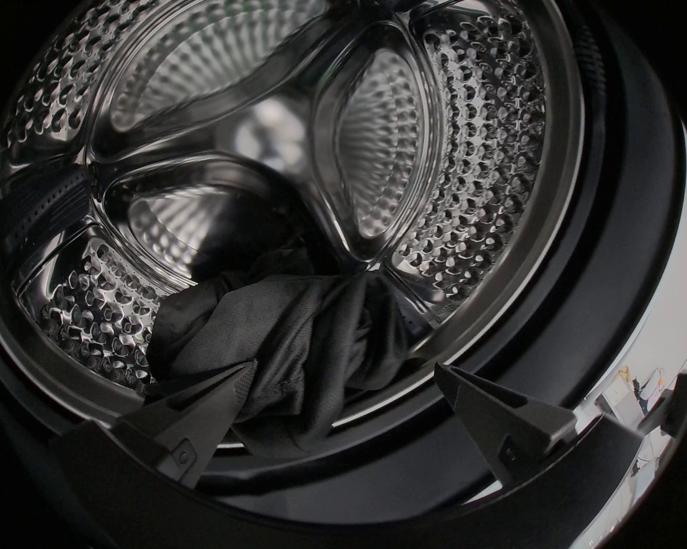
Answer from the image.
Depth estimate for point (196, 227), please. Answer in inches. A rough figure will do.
approximately 8 in
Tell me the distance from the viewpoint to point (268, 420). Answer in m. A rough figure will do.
approximately 0.09 m
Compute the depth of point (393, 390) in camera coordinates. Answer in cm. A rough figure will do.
approximately 11 cm
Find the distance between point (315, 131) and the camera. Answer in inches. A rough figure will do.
approximately 7 in
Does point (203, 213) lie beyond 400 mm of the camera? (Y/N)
N
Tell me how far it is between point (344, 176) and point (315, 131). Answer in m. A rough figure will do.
approximately 0.06 m
